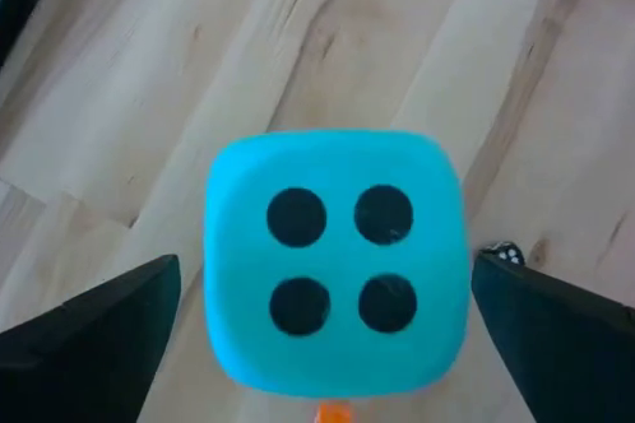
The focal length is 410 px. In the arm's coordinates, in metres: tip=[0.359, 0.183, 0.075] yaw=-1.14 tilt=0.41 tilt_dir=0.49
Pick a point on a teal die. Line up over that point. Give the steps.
Teal die: pixel (333, 260)
Going straight down, the gripper lands at: (328, 265)
Offset right in the picture ~ 0.001 m
Offset up in the picture ~ 0.002 m
Picture right, in the arm's axes = (cos(yaw), sin(yaw)) = (cos(-1.14), sin(-1.14)) = (0.418, -0.909)
Picture up, in the arm's axes = (-sin(yaw), cos(yaw)) = (0.909, 0.418)
Move = offset right * picture right + offset up * picture up = 0.001 * (0.418, -0.909) + 0.002 * (0.909, 0.418) = (0.002, 0.000) m
New position = tip + move = (0.359, 0.183) + (0.002, 0.000) = (0.361, 0.183) m
Length of the move = sqrt(0.002**2 + 0.000**2) = 0.002 m
Already lined up (within 0.02 m)? 0.002 < 0.02, so yes
